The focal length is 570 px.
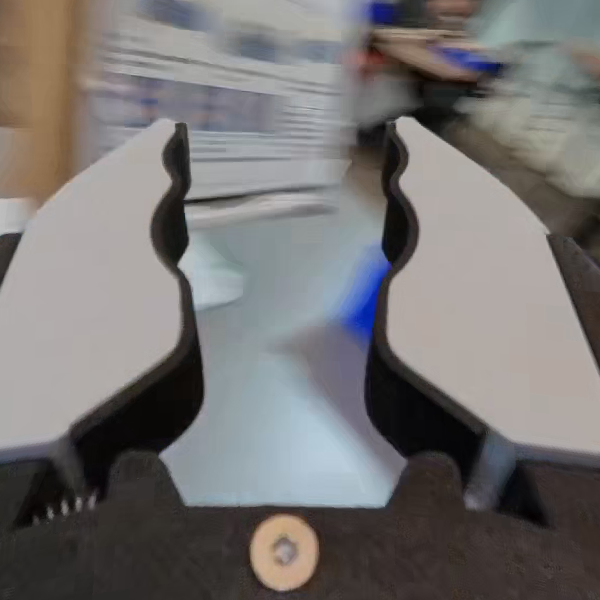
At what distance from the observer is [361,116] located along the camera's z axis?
347.5cm

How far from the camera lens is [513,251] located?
0.294 ft

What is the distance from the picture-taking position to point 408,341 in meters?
0.078

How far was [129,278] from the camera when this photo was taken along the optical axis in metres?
0.085

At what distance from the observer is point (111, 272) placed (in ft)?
0.281

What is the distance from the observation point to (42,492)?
0.217 ft
